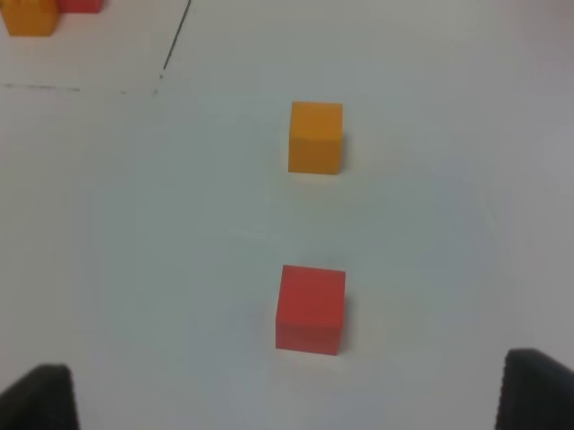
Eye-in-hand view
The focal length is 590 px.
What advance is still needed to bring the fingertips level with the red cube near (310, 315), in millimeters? 190 mm
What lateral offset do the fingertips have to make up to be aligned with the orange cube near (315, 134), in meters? right by 0.036 m
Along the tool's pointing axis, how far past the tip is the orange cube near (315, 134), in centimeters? 30.8 cm
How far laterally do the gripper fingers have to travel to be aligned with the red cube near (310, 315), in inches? right by 1.0 in
